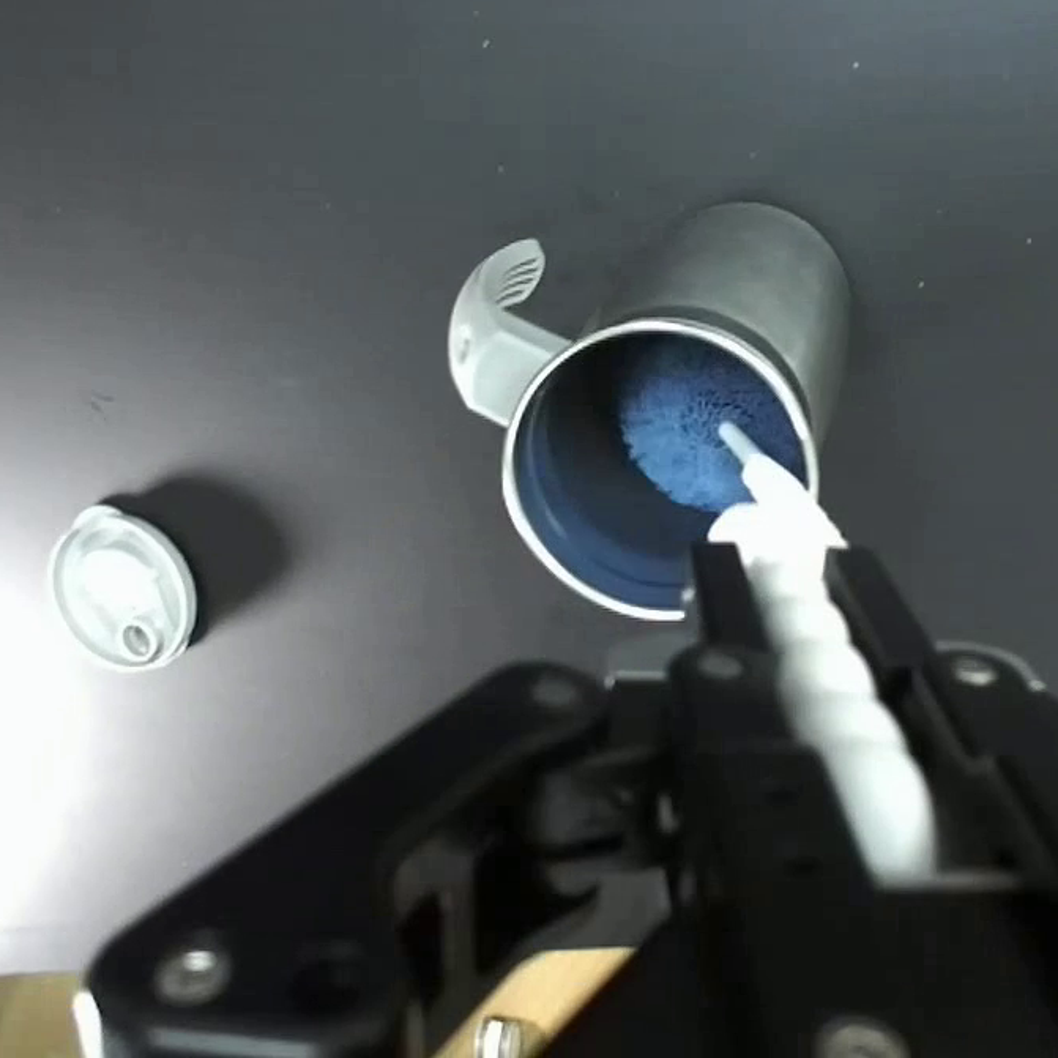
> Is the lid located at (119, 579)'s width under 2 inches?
Nope.
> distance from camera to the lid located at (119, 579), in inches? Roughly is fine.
25 inches.
